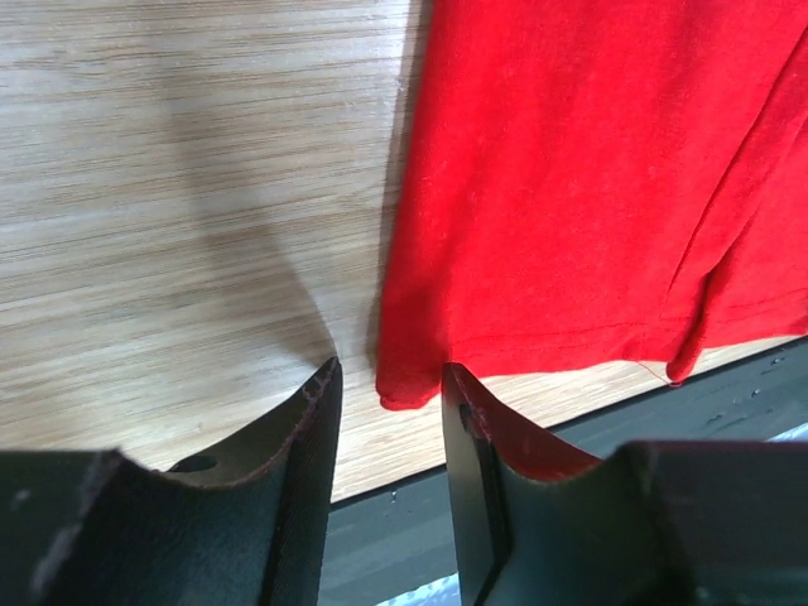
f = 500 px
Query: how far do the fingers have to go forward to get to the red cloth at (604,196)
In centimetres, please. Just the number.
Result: 3.7
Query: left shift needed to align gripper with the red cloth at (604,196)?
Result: no
